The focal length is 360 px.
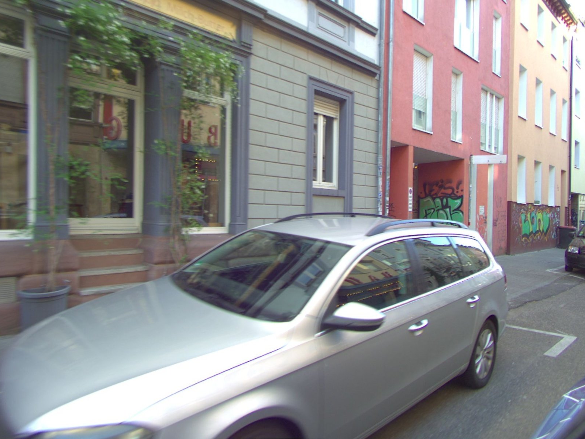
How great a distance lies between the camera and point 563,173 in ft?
59.2

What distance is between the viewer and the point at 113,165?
15.5 ft

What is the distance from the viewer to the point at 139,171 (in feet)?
18.6

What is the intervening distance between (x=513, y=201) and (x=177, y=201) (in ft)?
43.1

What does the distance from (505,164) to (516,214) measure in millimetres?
1883

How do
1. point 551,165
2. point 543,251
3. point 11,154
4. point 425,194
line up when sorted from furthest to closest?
point 551,165 → point 543,251 → point 425,194 → point 11,154

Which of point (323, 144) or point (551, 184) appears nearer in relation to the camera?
point (323, 144)

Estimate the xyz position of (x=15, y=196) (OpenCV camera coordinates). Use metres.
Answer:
(-3.57, -0.29, 4.58)

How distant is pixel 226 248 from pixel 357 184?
532 cm

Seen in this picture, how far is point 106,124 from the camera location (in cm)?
918

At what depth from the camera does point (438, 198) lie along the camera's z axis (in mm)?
12146

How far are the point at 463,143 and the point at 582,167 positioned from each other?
14.4 meters

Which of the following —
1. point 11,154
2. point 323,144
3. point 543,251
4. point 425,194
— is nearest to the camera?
point 11,154

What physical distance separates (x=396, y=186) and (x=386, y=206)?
136cm

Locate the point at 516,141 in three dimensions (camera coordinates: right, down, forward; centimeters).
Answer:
(843, -281, 1386)

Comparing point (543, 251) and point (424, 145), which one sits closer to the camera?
point (424, 145)

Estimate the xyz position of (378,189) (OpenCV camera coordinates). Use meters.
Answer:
(1.99, -0.66, 8.47)

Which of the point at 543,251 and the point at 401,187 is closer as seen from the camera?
the point at 401,187

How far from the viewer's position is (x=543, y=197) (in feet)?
52.9

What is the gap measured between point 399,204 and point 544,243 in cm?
1060

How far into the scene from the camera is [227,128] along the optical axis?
6.13 meters

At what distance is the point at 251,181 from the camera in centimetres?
613

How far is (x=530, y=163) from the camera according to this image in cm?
1492
